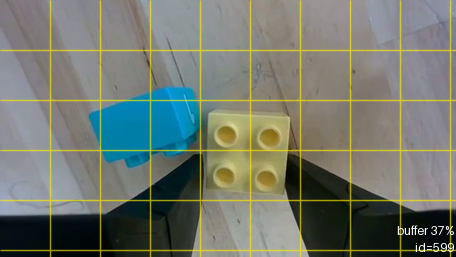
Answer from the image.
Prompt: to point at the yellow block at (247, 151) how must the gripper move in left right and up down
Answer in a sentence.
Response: To point right at the yellow block at (247, 151), I need to shift 0.3 cm left and 1.8 cm up.

